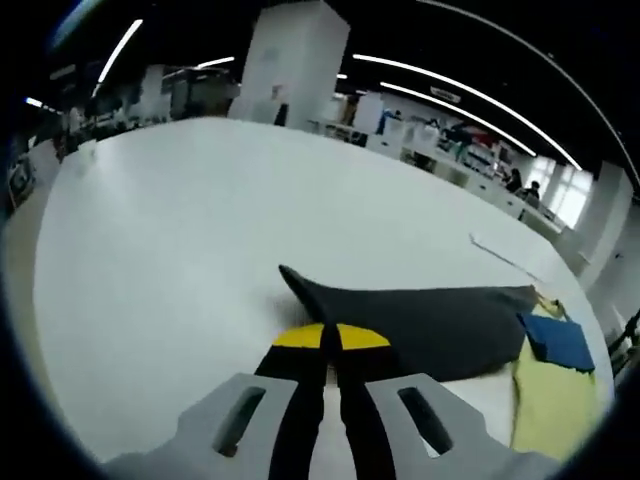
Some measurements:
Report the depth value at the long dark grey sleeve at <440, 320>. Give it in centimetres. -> 18.3
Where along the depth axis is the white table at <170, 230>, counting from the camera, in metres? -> 0.222
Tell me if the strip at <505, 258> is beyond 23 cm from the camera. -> yes
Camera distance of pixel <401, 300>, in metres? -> 0.204
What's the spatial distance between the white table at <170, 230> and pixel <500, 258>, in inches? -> 23.3
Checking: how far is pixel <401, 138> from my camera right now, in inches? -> 79.2
